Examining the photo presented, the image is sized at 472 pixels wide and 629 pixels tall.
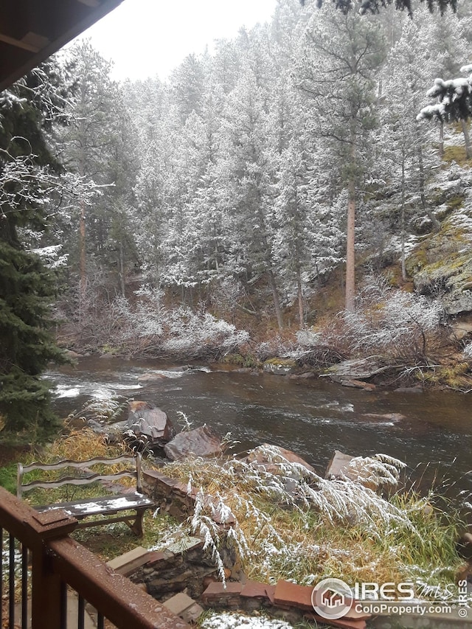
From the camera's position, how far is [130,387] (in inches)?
549

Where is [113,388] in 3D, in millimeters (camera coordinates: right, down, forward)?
(-4187, 2530, 13758)

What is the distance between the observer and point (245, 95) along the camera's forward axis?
79.8ft

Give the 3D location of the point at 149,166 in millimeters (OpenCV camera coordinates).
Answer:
(-6289, -10759, 29109)

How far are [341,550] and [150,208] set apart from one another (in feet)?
90.4

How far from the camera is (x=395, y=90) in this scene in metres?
21.6

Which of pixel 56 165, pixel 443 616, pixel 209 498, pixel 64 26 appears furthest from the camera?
pixel 56 165

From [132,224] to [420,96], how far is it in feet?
64.8

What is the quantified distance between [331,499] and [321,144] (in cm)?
2040

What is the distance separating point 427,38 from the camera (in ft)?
96.0

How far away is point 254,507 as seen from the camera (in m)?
5.02

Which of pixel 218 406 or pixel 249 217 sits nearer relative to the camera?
pixel 218 406

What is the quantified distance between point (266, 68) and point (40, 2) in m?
39.9

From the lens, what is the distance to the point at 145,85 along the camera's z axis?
48312 mm

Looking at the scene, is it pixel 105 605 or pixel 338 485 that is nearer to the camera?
pixel 105 605

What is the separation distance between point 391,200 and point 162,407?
18.3 meters

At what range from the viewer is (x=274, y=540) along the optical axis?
4.75m

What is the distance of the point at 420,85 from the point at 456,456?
2197 centimetres

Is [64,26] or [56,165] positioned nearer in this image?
[64,26]

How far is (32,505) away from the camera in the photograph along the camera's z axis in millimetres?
4793

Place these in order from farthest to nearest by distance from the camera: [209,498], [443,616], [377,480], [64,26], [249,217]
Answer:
[249,217] > [377,480] > [209,498] > [443,616] > [64,26]

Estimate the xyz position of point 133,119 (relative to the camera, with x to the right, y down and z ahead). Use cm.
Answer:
(-927, -1755, 3616)

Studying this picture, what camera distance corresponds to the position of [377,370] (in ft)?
44.8
